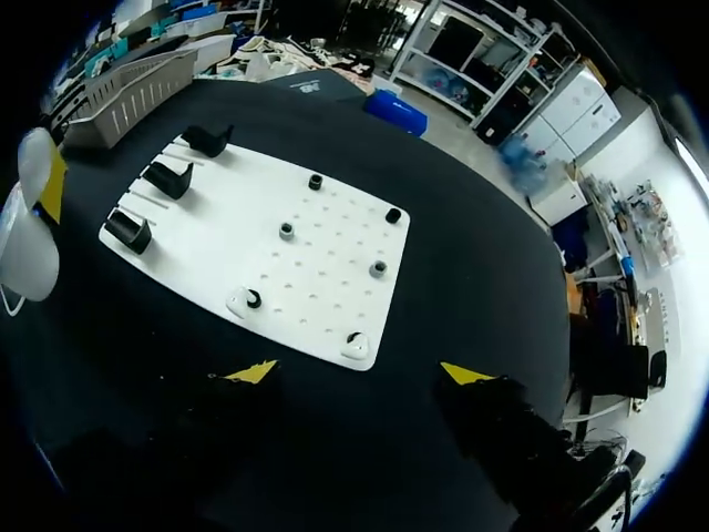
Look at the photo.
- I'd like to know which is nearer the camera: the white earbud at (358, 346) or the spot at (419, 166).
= white earbud at (358, 346)
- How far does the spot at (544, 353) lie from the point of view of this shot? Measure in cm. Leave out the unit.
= 25.1
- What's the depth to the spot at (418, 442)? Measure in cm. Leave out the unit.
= 16.1
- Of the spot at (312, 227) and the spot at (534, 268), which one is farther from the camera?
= spot at (534, 268)
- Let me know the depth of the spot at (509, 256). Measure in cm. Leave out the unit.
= 28.3
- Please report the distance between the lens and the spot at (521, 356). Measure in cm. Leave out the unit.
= 23.2
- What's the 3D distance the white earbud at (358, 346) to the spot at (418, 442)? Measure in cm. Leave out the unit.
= 10.8
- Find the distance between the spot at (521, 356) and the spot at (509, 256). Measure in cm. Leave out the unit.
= 14.0
